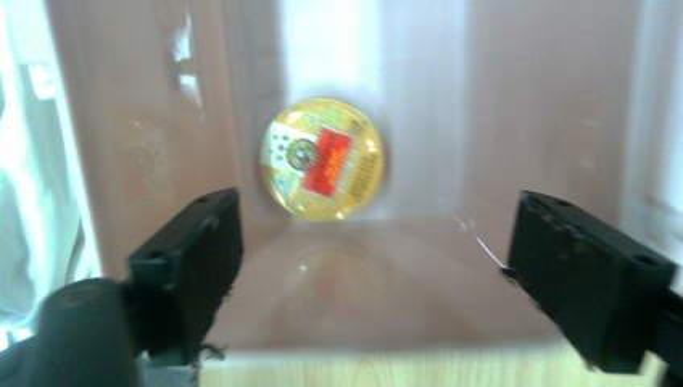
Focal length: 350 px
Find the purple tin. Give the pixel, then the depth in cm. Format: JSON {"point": null, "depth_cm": null}
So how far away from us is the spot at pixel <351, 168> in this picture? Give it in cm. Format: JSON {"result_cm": 21}
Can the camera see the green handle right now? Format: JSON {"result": false}
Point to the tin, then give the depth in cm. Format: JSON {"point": [322, 160], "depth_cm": 21}
